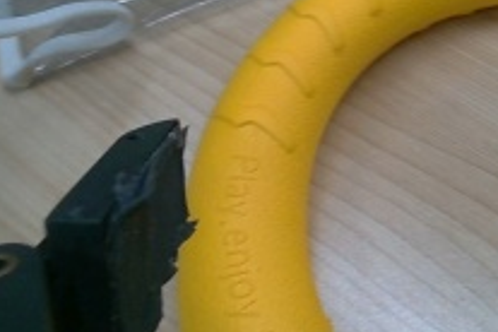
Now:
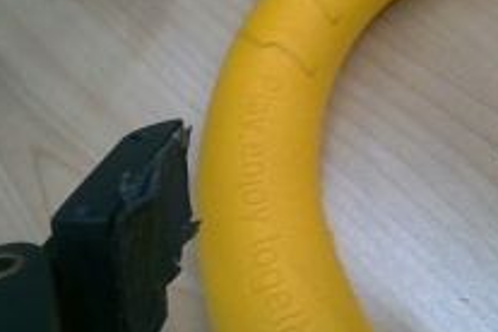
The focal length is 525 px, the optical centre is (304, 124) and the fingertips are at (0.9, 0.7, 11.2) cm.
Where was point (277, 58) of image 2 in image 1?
[254, 137]
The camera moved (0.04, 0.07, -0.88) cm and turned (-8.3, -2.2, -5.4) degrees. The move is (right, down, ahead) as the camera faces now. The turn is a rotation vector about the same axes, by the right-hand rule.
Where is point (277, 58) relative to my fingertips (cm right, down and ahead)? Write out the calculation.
In image 1: (254, 137)
Lens distortion: small
With the camera's turn undone = (254, 137) rotated by (8.3, 2.2, 5.4) degrees = (277, 57)
Disparity in y = 57 - 58 = -1 px, too small to triangulate
Depth by eye ~ 17.9 cm
Right of the camera = (x - centre x) * depth / focal length = (277 - 304) * 17.9 / 525 = -0.9 cm
Down from the camera = (y - centre y) * depth / focal length = (58 - 124) * 17.9 / 525 = -2.3 cm
Offset = (right, down, depth) - fingertips = (-0.9, -2.3, 17.9) - (0.9, 0.7, 11.2) = (-1.8, -3.0, 6.7) cm
If I closed now, would that point be between the fingertips? no
